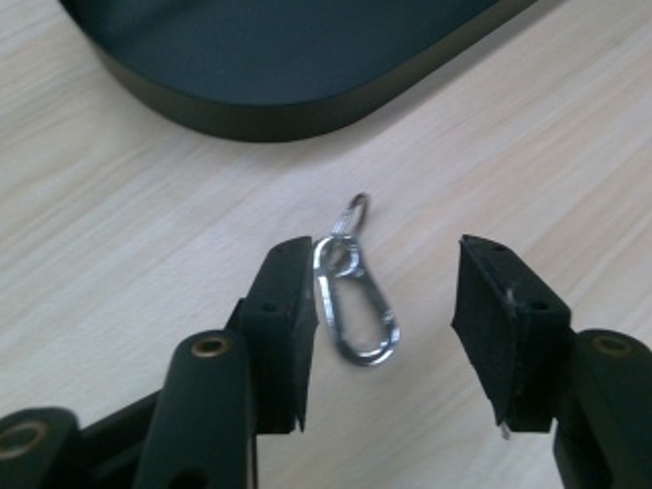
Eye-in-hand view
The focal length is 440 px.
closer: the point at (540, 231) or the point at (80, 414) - the point at (80, 414)
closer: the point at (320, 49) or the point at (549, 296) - the point at (549, 296)
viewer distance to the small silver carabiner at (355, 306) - 16.3 centimeters
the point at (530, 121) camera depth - 18.4 centimeters
